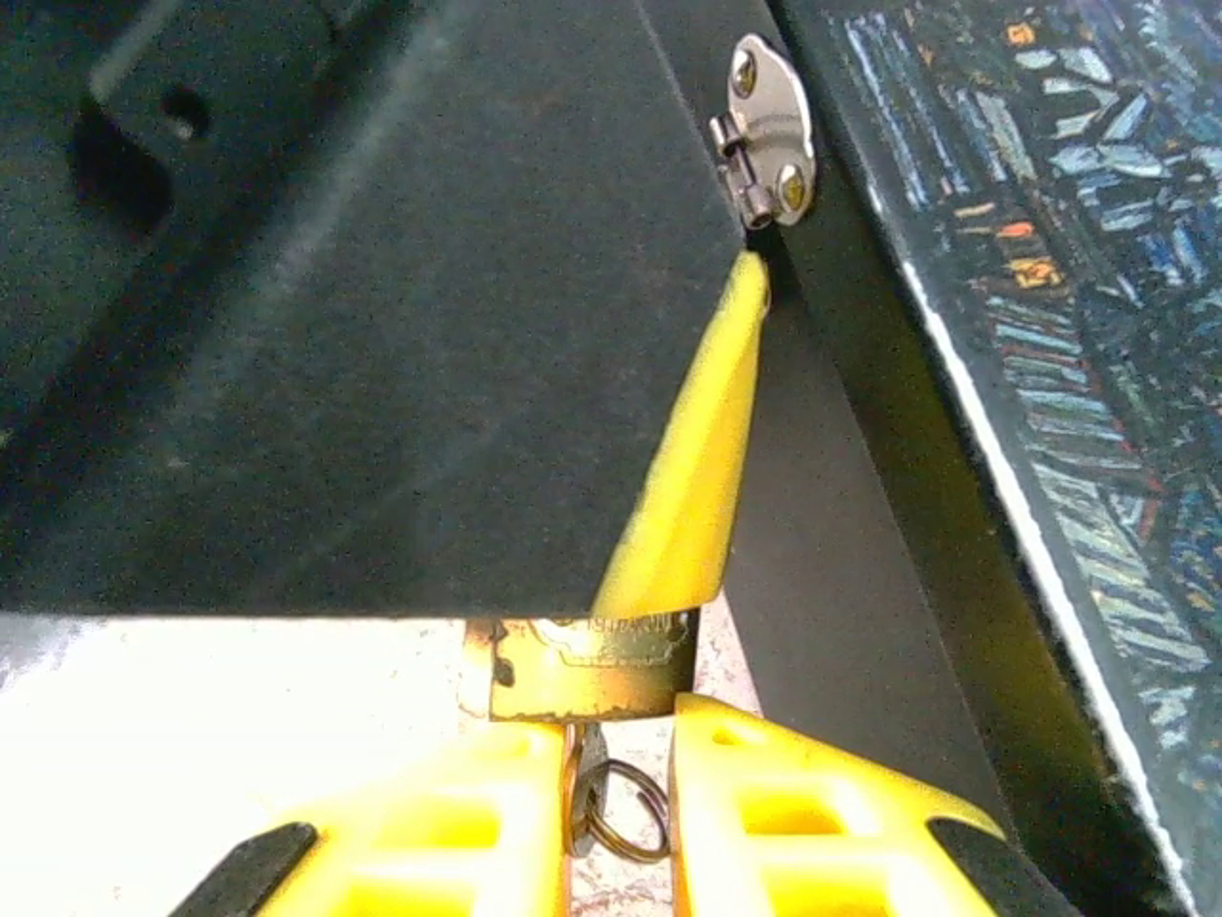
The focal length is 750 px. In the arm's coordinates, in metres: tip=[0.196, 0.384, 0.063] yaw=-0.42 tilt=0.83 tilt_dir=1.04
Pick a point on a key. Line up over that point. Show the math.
Key: at (585, 788)
Where the gripper would land: (622, 741)
Offset right in the picture: about -0.004 m
Offset up in the picture: about -0.005 m
Picture right, in the arm's axes = (cos(yaw), sin(yaw)) = (cos(-0.42), sin(-0.42)) = (0.913, -0.408)
Picture up, in the arm's axes = (-sin(yaw), cos(yaw)) = (0.408, 0.913)
Move = offset right * picture right + offset up * picture up = -0.004 * (0.913, -0.408) + (-0.005) * (0.408, 0.913) = (-0.006, -0.003) m
Goal = tip + move = (0.196, 0.384) + (-0.006, -0.003) = (0.190, 0.381) m
Length of the move = sqrt((-0.006)^2 + (-0.003)^2) = 0.007 m
Lined up before the move (within 0.02 m)? 0.007 < 0.02, so yes
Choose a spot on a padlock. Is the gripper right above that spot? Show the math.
Padlock: at (585, 673)
Where the gripper would land: (622, 741)
Offset right in the picture: about -0.005 m
Offset up in the picture: about 0.006 m
Picture right, in the arm's axes = (cos(yaw), sin(yaw)) = (cos(-0.42), sin(-0.42)) = (0.913, -0.408)
Picture up, in the arm's axes = (-sin(yaw), cos(yaw)) = (0.408, 0.913)
Move = offset right * picture right + offset up * picture up = -0.005 * (0.913, -0.408) + 0.006 * (0.408, 0.913) = (-0.002, 0.008) m
Goal = tip + move = (0.196, 0.384) + (-0.002, 0.008) = (0.194, 0.392) m
Length of the move = sqrt((-0.002)^2 + 0.008^2) = 0.008 m
Lined up (within 0.02 m)? 0.008 < 0.02, so yes
